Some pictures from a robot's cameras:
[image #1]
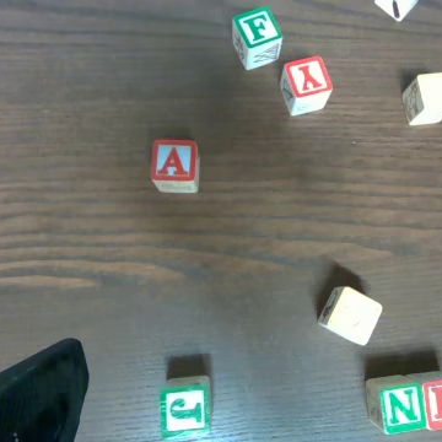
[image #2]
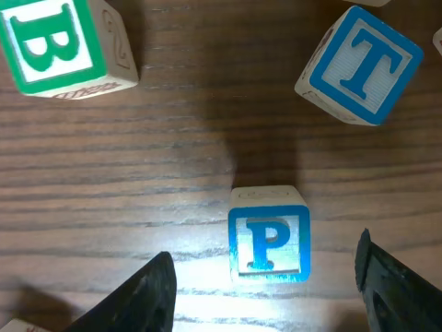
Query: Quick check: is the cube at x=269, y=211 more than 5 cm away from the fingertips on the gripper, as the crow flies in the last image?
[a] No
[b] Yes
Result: a
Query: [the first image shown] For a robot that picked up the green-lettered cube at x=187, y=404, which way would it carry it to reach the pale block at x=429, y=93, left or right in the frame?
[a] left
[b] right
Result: b
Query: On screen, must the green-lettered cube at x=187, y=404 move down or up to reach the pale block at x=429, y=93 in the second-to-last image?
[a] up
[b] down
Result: a
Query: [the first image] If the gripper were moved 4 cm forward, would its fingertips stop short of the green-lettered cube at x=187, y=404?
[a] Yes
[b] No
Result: a
